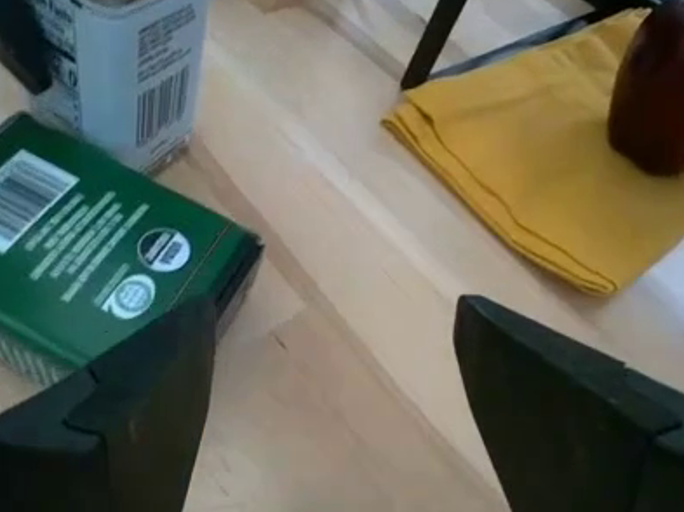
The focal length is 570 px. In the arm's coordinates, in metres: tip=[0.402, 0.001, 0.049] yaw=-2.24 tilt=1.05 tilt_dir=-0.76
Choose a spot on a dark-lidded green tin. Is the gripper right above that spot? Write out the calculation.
Dark-lidded green tin: at (39, 248)
Spot straight below the gripper: (287, 430)
Gap right in the image ≈ -0.068 m
Gap up in the image ≈ 0.028 m
Image right, in the arm's axes = (cos(yaw), sin(yaw)) = (cos(-2.24), sin(-2.24)) = (-0.620, -0.784)
Image up, in the arm's axes = (-sin(yaw), cos(yaw)) = (0.784, -0.620)
Move = gap right · image right + gap up · image up = -0.068 · (-0.620, -0.784) + 0.028 · (0.784, -0.620) = (0.064, 0.036) m
Goal = tip + move = (0.402, 0.001) + (0.064, 0.036) = (0.466, 0.037) m
Distance to move = √(0.064² + 0.036²) = 0.073 m
Lined up (within 0.02 m)? 0.073 ≥ 0.02, so no
